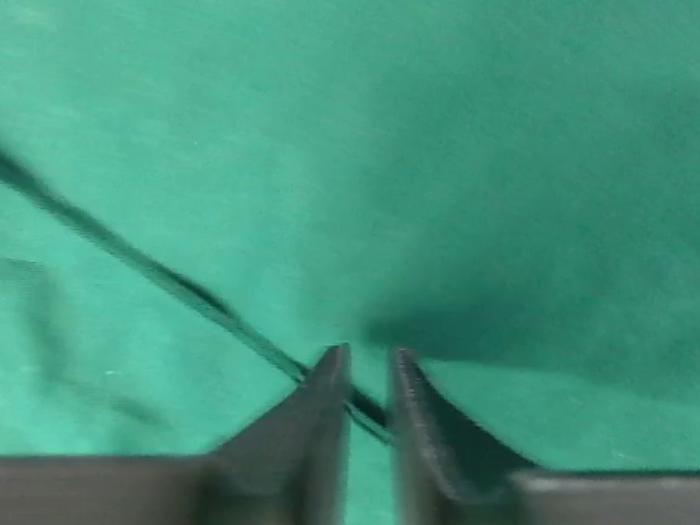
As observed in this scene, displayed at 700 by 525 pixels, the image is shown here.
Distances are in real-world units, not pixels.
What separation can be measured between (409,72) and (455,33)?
1.2 centimetres

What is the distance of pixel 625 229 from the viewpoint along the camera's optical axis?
121 mm

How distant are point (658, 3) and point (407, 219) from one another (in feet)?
0.21

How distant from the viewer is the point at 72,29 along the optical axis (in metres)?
0.14

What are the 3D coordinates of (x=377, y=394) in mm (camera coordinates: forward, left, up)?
(169, -8, -38)

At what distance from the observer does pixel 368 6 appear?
113 millimetres

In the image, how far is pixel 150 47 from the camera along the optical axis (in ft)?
0.43

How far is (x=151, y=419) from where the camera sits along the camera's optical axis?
0.690 feet

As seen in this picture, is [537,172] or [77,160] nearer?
[537,172]

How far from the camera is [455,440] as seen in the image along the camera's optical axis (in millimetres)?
88

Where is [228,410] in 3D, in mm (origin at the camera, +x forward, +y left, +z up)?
(195, 40, -49)

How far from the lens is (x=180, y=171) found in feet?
0.48

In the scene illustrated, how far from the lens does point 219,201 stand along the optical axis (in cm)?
14.9

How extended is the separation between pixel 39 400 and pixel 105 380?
3.4 cm

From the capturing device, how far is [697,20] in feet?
0.32

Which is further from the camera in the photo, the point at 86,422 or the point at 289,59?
the point at 86,422

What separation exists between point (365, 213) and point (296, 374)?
0.04 m

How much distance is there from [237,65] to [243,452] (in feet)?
0.27

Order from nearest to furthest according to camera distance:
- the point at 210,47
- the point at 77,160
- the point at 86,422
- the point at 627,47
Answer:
the point at 627,47, the point at 210,47, the point at 77,160, the point at 86,422

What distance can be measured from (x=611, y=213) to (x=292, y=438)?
0.261 ft

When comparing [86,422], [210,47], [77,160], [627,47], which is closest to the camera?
[627,47]

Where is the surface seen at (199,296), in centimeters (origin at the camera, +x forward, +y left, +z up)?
(17.0, 4.3, -1.0)

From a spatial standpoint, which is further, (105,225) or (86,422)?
(86,422)
